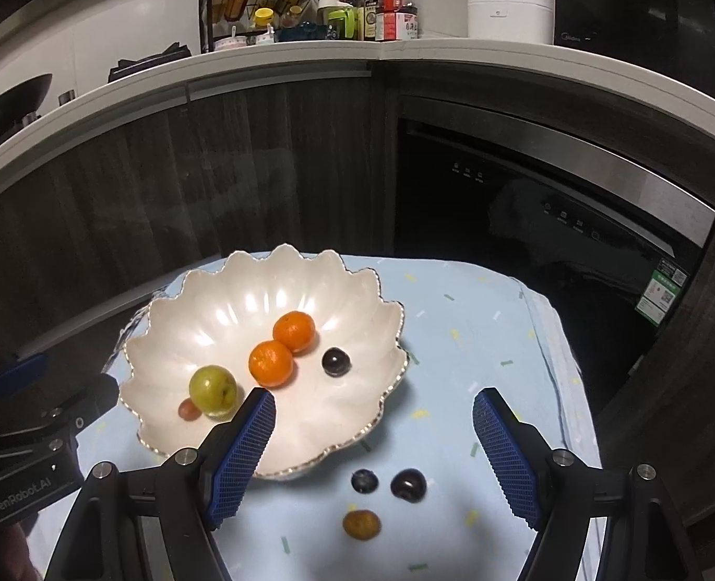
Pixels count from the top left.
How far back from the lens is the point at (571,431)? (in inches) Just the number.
9.4
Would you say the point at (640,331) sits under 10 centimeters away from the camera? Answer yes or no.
no
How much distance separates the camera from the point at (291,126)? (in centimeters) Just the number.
54.1
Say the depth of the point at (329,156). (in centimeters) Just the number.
62.0
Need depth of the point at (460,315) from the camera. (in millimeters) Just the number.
380
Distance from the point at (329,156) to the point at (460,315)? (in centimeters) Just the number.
43.0
